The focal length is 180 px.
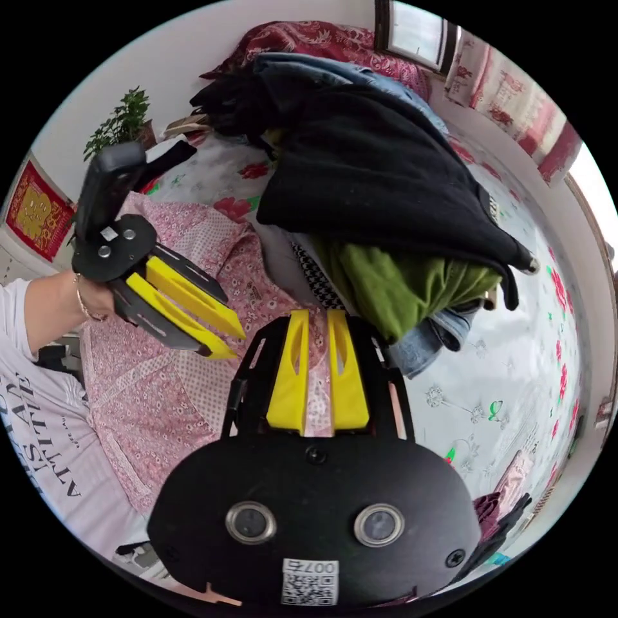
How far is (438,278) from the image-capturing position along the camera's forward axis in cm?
10.6

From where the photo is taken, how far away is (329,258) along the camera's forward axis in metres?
0.13

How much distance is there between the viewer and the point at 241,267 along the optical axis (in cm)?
24.5

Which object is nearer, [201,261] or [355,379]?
[355,379]

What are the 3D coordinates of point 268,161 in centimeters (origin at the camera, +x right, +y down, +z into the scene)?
(-10.0, -36.5, 33.2)

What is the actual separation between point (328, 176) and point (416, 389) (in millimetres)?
269

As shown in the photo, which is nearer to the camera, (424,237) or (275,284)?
(424,237)

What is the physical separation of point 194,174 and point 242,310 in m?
0.44

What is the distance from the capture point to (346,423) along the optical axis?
58 millimetres

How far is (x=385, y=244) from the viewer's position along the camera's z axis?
0.354ft

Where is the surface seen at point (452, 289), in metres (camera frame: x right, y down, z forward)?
(0.103, -0.019, 0.108)

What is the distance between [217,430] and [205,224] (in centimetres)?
33.2

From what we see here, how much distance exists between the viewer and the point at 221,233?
0.858ft

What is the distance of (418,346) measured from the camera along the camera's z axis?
131mm

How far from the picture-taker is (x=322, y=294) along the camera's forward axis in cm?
22.9

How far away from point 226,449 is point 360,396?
0.05 m

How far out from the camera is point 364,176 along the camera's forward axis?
110 millimetres

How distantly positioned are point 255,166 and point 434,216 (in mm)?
424

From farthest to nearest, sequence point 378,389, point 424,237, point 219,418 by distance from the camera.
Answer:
point 219,418
point 424,237
point 378,389

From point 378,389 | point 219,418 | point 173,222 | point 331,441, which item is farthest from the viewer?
point 173,222

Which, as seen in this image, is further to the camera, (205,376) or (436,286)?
(205,376)

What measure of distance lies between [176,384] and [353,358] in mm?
259

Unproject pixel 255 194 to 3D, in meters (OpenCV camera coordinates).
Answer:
(-0.109, -0.237, 0.300)
